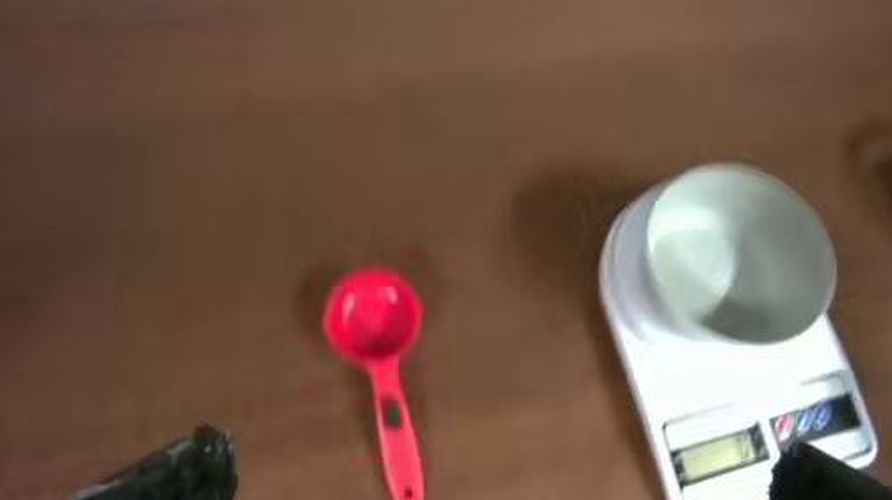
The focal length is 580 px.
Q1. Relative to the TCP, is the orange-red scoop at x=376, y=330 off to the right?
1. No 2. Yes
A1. 1. No

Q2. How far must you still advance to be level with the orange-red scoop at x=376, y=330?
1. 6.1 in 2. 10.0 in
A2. 2. 10.0 in

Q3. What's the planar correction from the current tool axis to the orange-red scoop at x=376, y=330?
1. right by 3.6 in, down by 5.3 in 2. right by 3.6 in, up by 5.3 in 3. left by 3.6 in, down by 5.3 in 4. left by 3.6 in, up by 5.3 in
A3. 3. left by 3.6 in, down by 5.3 in

